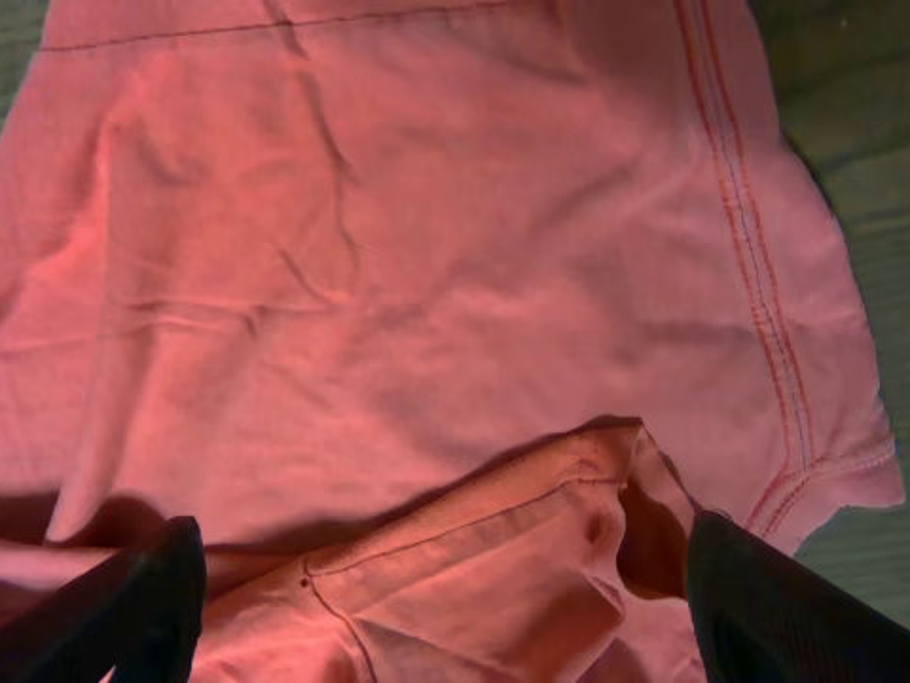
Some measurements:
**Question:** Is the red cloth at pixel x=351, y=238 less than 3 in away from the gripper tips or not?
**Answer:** no

